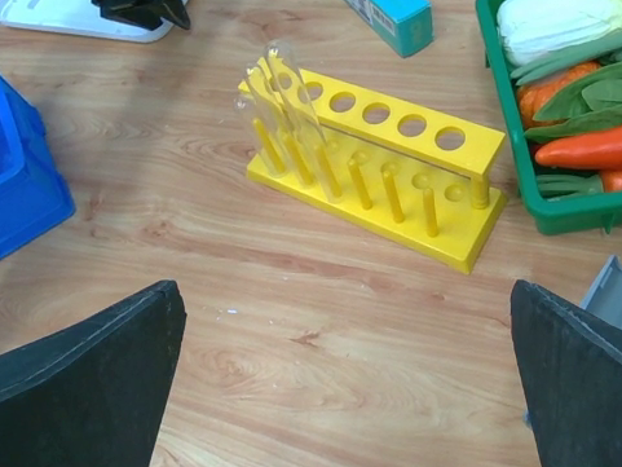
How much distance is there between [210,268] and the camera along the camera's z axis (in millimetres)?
513

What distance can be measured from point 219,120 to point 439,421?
1.238ft

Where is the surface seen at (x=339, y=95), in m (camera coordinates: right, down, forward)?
(0.024, -0.112, 0.450)

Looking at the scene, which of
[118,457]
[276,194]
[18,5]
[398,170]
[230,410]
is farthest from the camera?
[18,5]

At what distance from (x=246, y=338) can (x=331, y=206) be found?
13.6 centimetres

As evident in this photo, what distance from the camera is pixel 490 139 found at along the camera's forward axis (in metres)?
0.389

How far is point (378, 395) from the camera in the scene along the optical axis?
1.367 feet

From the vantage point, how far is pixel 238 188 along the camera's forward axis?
548mm

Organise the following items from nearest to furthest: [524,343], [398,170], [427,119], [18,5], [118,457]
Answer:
[118,457] → [524,343] → [427,119] → [398,170] → [18,5]

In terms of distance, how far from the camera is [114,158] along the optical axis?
0.613 meters

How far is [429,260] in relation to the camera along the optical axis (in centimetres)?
45.8

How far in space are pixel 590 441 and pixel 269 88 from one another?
0.410 m

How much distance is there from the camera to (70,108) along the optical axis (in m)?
0.674

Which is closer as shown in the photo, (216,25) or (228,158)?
(228,158)

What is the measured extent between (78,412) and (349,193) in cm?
40.9

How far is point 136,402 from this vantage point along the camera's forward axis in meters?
0.122

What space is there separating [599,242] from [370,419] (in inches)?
8.91

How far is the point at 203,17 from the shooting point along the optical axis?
69.1 centimetres

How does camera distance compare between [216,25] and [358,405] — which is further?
[216,25]

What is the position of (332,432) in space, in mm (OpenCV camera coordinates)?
(17, 148, 413)

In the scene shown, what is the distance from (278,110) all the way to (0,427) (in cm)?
40.2

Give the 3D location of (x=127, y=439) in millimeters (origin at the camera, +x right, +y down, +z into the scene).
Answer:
(-38, 42, 117)

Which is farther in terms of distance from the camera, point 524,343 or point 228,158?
point 228,158
